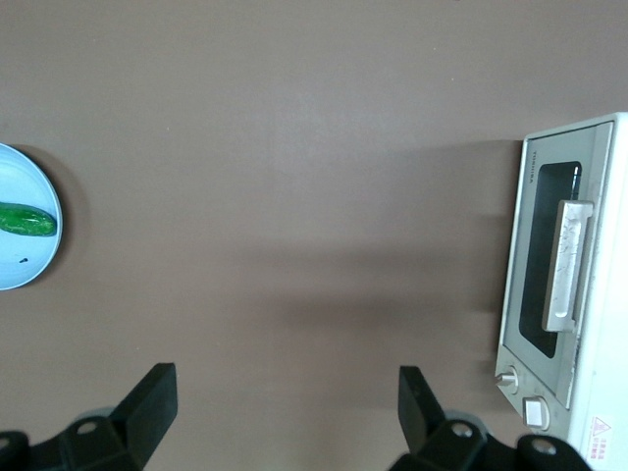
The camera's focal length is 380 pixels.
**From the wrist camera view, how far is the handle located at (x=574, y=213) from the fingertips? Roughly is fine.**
The distance from the fingertips to the handle located at (x=574, y=213) is 14 inches.

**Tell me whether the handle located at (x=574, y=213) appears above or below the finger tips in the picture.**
The handle located at (x=574, y=213) appears above the finger tips in the picture.

